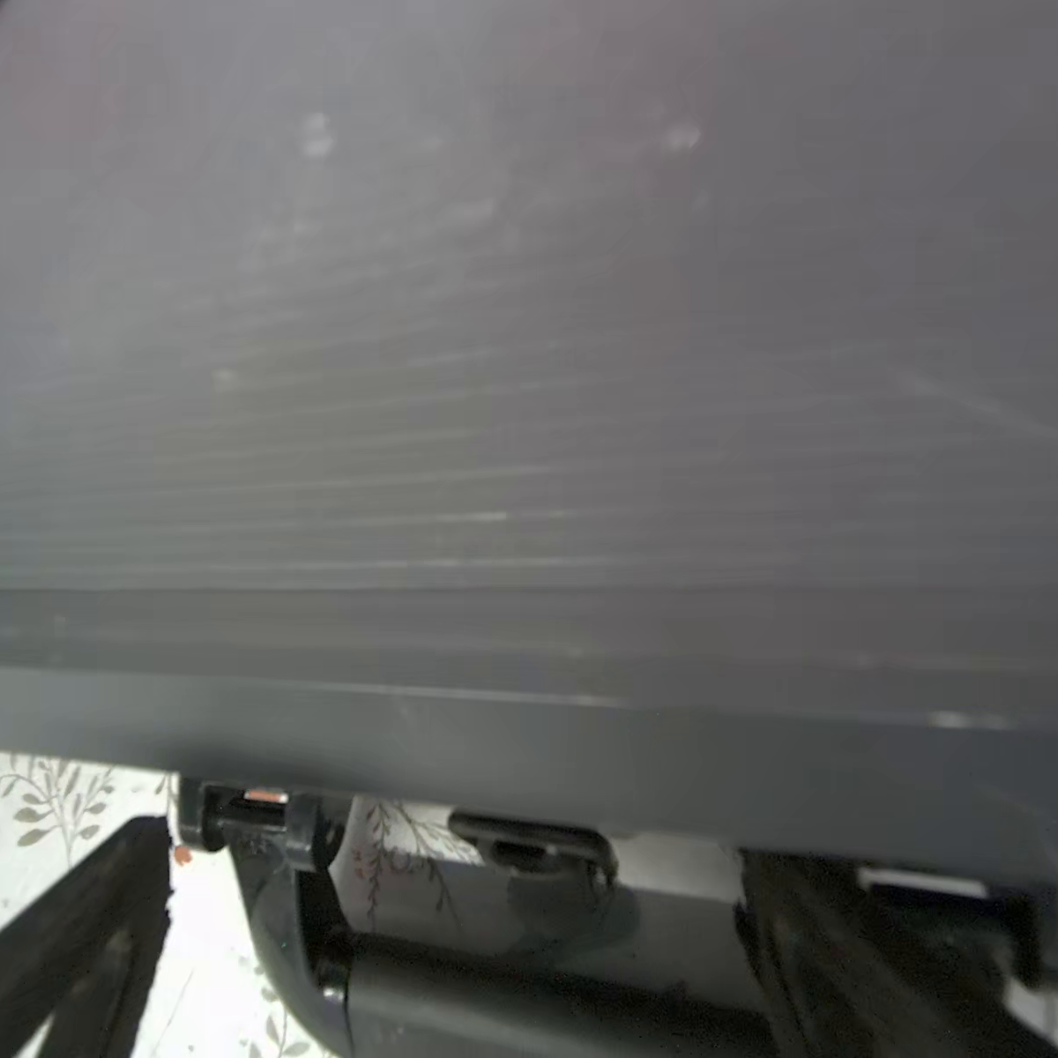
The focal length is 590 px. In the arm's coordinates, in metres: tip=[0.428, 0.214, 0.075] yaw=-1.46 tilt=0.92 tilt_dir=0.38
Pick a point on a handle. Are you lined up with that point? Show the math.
Handle: pixel (532, 972)
Going straight down, the gripper lands at: (460, 855)
Offset right in the image ≈ 0.000 m
Offset up in the image ≈ -0.023 m
Image right, in the arm's axes = (cos(yaw), sin(yaw)) = (cos(-1.46), sin(-1.46)) = (0.111, -0.994)
Image up, in the arm's axes = (-sin(yaw), cos(yaw)) = (0.994, 0.111)
Move = offset right × image right + offset up × image up = 0.000 × (0.111, -0.994) + (-0.023) × (0.994, 0.111) = (-0.023, -0.003) m
Target = tip + move = (0.428, 0.214) + (-0.023, -0.003) = (0.405, 0.211) m
Length of the move = √((-0.023)² + (-0.003)²) = 0.023 m
Lined up (within 0.02 m)? 0.023 ≥ 0.02, so no
